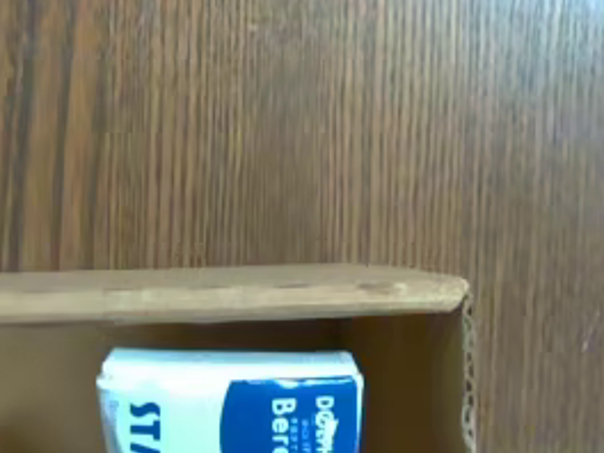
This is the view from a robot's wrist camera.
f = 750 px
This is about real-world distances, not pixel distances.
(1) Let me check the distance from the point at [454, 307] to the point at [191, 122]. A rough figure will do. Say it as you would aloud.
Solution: Eleven centimetres
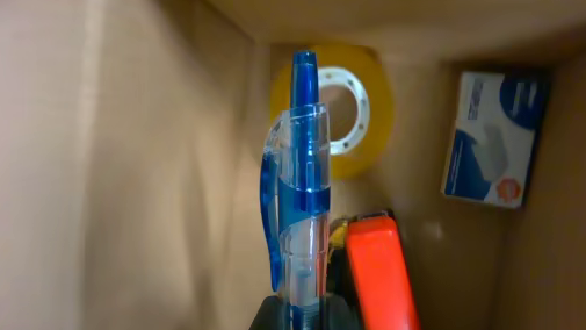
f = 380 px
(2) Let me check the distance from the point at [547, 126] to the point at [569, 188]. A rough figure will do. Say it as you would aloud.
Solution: Three centimetres
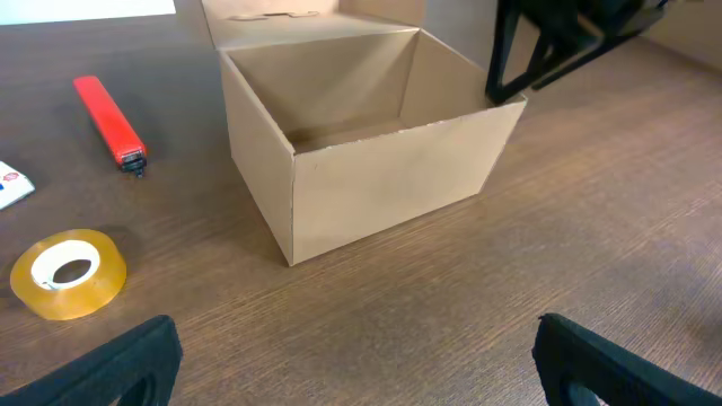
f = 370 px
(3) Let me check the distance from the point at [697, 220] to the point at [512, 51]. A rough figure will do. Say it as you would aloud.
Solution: Thirty-seven centimetres
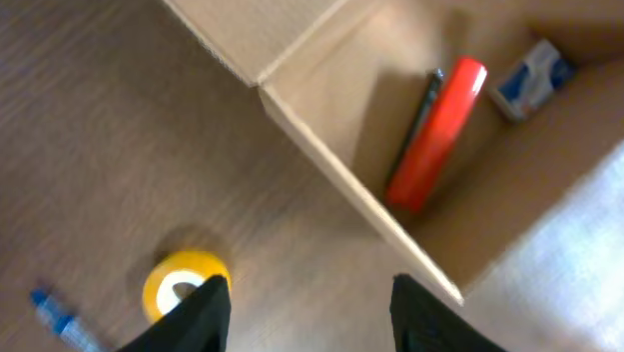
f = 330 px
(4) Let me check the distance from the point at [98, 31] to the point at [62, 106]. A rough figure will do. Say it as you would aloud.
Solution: Six centimetres
